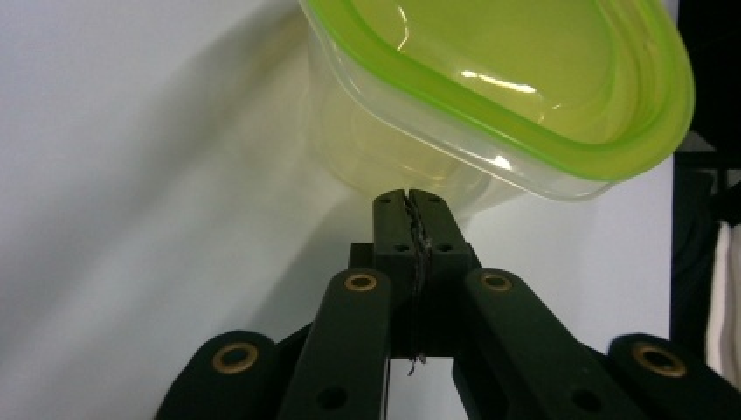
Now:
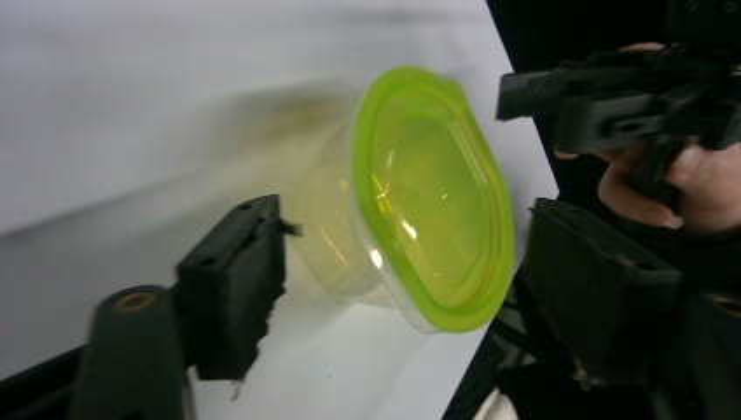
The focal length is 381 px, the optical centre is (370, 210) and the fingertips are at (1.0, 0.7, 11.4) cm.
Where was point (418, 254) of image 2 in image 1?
[510, 93]
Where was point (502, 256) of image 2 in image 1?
[650, 28]
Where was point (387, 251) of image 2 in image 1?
[463, 114]
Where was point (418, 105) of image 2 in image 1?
out of view
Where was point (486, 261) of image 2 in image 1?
[628, 49]
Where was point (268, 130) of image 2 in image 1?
[253, 75]
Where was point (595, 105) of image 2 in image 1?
out of view
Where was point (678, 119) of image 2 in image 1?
out of view
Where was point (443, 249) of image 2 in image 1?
[543, 68]
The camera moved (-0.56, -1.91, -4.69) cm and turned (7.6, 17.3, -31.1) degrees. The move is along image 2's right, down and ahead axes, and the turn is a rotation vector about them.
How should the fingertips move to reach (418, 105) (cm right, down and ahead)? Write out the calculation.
Same point in image 1: out of view, so can't triangulate
Estimated depth ≈ 15.2 cm
Right of the camera = (x - centre x) × depth / focal length = (418 - 370) × 15.2 / 381 = 1.9 cm
Down from the camera = (y - centre y) × depth / focal length = (105 - 210) × 15.2 / 381 = -4.2 cm
Offset = (right, down, depth) - fingertips = (1.9, -4.2, 15.2) - (1.0, 0.7, 11.4) = (0.9, -4.9, 3.8) cm
Between the fingers? no
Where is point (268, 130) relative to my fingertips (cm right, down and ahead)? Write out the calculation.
Same point in image 1: (253, 75)
Lens distortion: small
Without the rotation = (253, 75) rotated by (-7.6, -17.3, 31.1) degrees = (211, 41)
Disparity in y = 41 - 130 = -89 px
Pixels from centre = 41 - 210 = -169 px
Depth = (focal length × move down - pixels from centre × move ahead) / disparity = (381 × (-1.91) - (-169) × (-4.69)) / (-89) = (-727.71 - 792.61) / (-89) = -1520.32 / (-89) = 17.1 cm
Right of the camera = (x - centre x) × depth / focal length = (268 - 370) × 17.1 / 381 = -4.6 cm
Down from the camera = (y - centre y) × depth / focal length = (130 - 210) × 17.1 / 381 = -3.6 cm
Offset = (right, down, depth) - fingertips = (-4.6, -3.6, 17.1) - (1.0, 0.7, 11.4) = (-5.6, -4.3, 5.7) cm
Between the fingers? no
